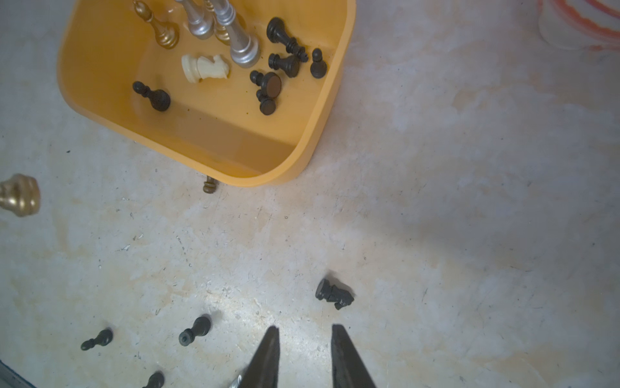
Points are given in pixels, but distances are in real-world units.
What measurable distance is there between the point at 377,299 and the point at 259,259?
113 millimetres

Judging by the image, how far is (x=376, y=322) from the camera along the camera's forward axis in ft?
0.62

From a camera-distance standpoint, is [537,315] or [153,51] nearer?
[537,315]

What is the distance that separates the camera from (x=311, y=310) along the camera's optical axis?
0.655ft

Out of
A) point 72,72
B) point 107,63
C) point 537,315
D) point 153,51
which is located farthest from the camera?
point 153,51

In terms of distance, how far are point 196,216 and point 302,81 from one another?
168mm

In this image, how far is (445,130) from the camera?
18.6 centimetres

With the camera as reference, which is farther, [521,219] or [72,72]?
[72,72]

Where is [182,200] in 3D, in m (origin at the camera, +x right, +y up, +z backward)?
(-0.132, 0.002, -0.233)

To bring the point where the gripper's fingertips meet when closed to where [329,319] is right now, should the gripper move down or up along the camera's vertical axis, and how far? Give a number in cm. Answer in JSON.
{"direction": "down", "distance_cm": 4.7}

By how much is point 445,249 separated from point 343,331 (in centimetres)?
13.8

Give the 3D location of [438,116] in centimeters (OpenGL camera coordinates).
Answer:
(11.4, 7.0, -18.8)

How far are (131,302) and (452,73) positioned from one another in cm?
38.3

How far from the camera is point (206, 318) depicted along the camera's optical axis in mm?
218

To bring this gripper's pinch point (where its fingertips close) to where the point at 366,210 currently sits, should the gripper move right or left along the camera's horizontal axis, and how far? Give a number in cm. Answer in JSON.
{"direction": "right", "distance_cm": 5.4}

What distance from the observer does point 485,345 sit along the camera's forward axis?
171 millimetres

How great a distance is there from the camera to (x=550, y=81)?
0.568ft

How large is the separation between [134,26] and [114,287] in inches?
10.30

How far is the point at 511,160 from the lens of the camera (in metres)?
0.17

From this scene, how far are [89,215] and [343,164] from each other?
0.30 metres

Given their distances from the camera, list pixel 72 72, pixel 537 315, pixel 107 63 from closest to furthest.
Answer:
pixel 537 315, pixel 72 72, pixel 107 63

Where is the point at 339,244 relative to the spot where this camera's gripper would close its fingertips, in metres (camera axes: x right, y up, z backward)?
(0.030, 0.016, -0.103)

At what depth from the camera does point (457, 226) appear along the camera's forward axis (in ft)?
0.59

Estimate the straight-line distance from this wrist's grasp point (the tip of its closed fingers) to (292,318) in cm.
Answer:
11.9

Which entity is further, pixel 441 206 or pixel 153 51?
pixel 153 51

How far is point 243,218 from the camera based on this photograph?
218 millimetres

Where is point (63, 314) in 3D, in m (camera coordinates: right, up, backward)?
(-0.287, -0.121, -0.256)
